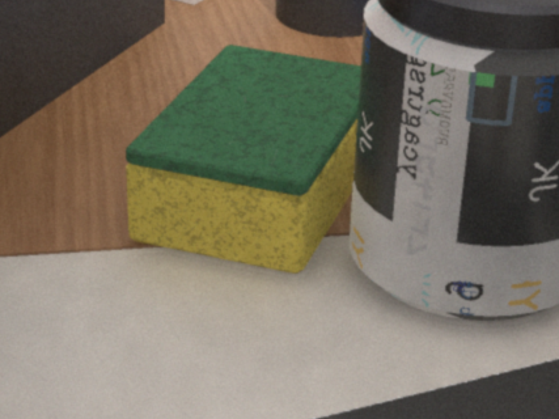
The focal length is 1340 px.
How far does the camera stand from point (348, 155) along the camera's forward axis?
0.511 m

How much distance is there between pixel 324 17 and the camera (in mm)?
665

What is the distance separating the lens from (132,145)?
47.7 cm

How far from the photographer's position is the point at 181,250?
0.492 metres

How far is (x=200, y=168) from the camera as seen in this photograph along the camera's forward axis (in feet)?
1.533

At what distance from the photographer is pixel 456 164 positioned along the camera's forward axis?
1.384 feet

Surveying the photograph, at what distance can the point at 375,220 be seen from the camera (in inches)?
17.84
